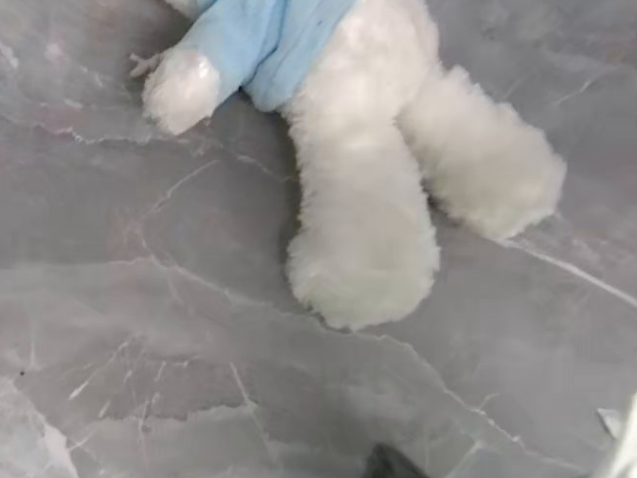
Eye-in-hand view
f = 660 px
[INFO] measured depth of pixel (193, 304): 14.8 inches
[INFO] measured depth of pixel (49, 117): 15.3 inches
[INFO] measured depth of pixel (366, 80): 14.7 inches
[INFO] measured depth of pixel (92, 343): 13.6 inches
